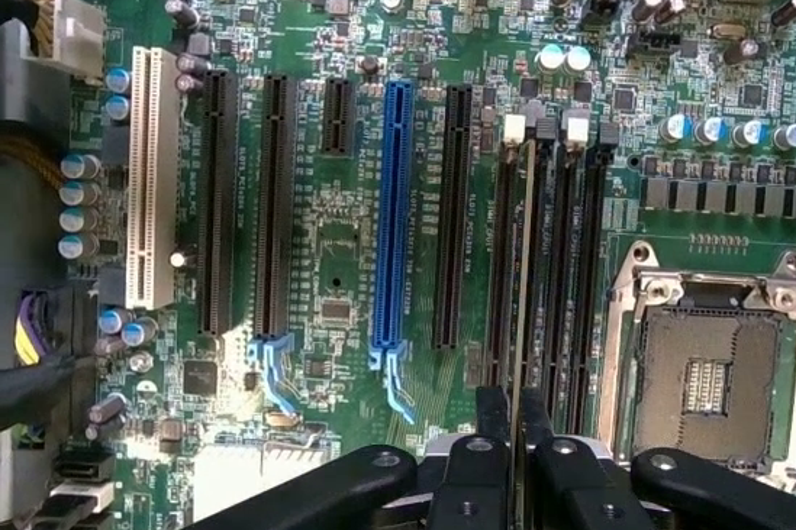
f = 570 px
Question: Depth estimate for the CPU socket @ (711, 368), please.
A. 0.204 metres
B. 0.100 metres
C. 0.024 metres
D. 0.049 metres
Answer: A

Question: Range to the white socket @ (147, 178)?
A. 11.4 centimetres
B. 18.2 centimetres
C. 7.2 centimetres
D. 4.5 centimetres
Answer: B

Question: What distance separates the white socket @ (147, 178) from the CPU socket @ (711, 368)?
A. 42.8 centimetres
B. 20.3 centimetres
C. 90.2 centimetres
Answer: B

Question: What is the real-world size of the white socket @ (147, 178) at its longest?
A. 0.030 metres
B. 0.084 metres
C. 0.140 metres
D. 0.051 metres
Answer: B

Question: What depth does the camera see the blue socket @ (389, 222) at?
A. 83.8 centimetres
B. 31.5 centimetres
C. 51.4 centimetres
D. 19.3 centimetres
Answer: D

